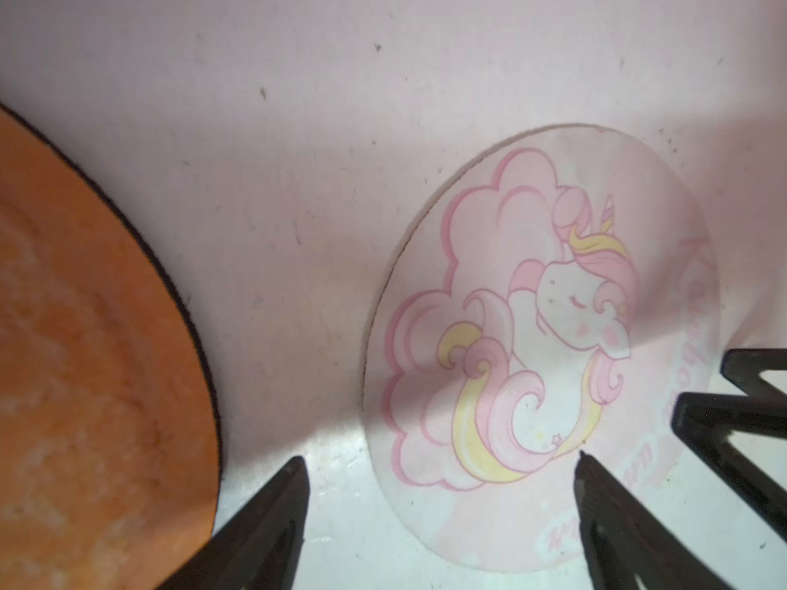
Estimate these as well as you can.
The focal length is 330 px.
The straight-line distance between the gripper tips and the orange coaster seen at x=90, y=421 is 3.7 in.
